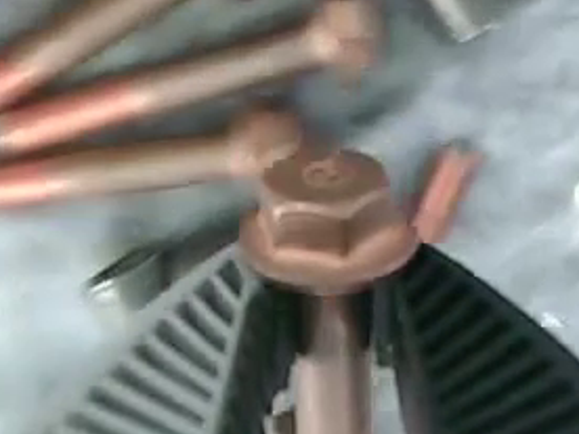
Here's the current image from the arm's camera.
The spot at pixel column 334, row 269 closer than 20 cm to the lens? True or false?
True
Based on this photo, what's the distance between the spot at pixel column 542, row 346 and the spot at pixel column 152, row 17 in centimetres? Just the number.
9
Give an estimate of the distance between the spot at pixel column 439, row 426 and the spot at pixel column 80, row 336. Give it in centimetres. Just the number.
11
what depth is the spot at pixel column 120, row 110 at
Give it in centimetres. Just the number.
17
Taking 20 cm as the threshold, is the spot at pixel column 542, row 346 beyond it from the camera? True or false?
False
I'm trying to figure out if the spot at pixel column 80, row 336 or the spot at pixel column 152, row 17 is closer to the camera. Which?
spot at pixel column 152, row 17
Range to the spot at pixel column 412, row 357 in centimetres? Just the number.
11
